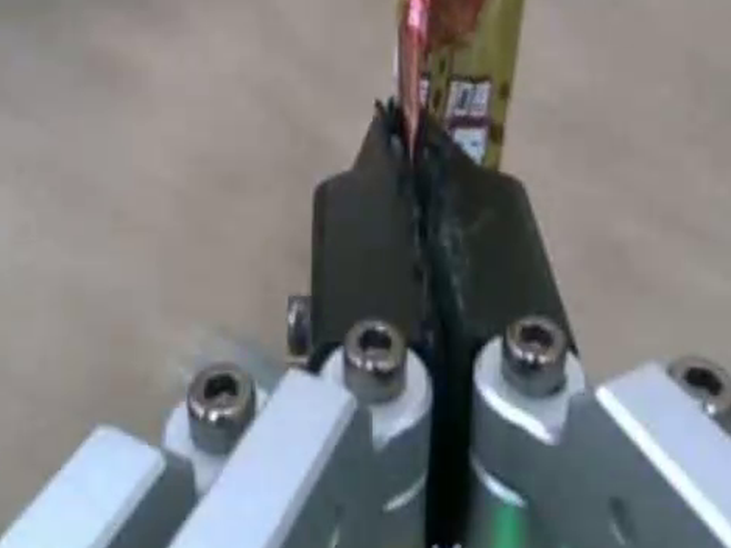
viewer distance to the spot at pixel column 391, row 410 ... 9 centimetres
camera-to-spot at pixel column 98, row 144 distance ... 63 centimetres
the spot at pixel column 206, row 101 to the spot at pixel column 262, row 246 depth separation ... 9 centimetres
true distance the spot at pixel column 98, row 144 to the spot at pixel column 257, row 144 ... 14 centimetres
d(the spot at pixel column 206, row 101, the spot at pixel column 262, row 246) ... 15 centimetres
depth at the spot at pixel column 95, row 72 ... 68 centimetres
